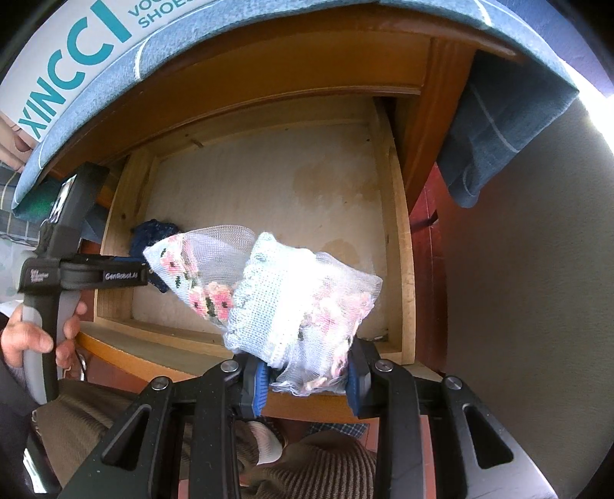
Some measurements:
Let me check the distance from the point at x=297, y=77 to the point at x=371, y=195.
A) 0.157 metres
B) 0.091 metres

A

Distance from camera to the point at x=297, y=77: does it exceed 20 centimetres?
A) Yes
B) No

B

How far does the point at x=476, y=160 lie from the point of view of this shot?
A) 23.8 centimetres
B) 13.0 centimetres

B

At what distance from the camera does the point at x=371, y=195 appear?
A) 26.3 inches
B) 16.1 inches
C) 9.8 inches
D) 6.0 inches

C

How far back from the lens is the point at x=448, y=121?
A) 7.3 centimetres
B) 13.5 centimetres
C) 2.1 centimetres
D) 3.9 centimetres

B

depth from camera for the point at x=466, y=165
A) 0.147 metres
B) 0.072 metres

A

